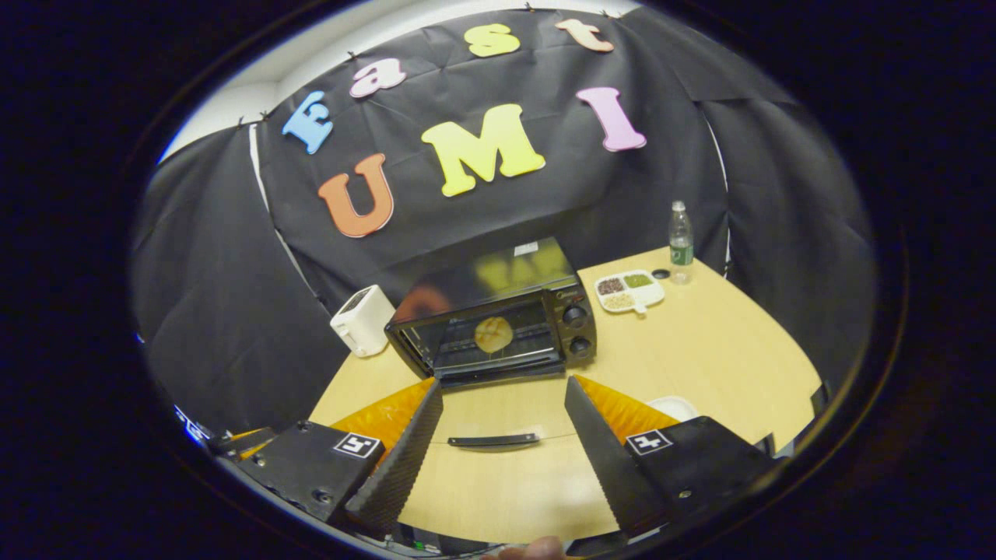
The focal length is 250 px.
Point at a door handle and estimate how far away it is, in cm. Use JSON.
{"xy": [494, 440], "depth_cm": 31.9}
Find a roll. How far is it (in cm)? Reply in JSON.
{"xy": [494, 334], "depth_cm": 50.2}
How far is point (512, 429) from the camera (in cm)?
33.9
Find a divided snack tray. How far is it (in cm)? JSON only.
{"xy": [629, 292], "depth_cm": 53.4}
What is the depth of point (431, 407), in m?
0.12
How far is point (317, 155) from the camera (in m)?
0.65
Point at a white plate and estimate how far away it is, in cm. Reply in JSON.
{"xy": [673, 406], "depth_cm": 26.9}
